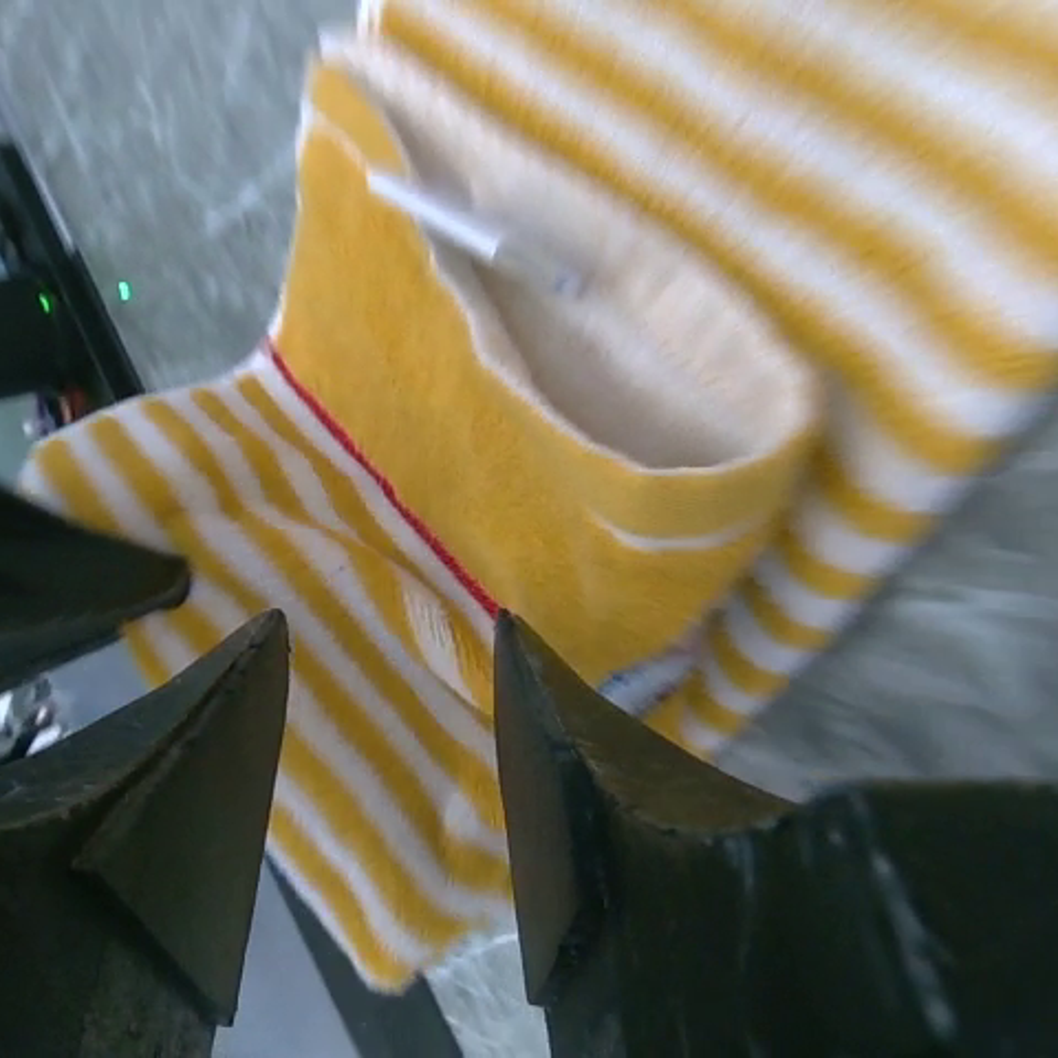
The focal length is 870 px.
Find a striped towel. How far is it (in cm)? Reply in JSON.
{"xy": [825, 210], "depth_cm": 14.1}
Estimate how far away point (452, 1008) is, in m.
0.36
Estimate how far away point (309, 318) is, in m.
0.24
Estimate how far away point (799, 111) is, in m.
0.14
